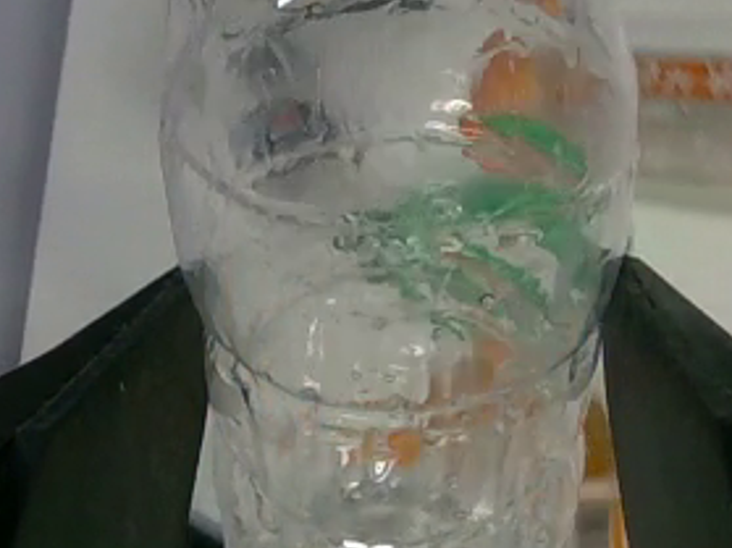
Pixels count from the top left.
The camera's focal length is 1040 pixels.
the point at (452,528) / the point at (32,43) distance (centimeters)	76.9
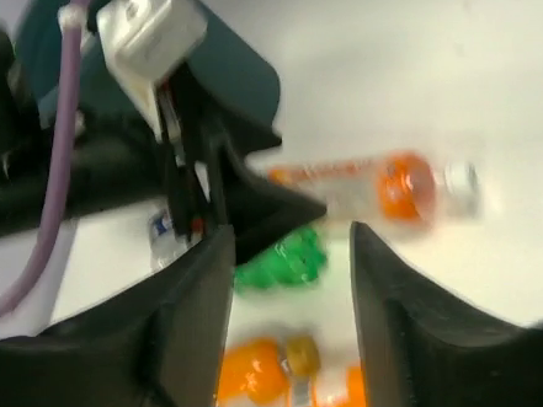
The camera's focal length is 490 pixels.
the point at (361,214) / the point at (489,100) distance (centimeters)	15.8
